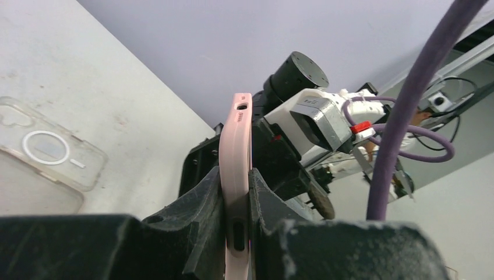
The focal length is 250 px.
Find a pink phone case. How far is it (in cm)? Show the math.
Pixel: (235, 158)
Opposite edges: (222, 186), (248, 186)
Apparent size = 248 - 222 = 26 px
Physical size ≈ 1.1 cm
Depth = focal length · physical size / apparent size = 250 · 1.1 / 26 = 10.6 cm
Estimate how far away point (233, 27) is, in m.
0.69
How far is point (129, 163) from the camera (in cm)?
43.9
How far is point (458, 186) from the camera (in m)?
2.19
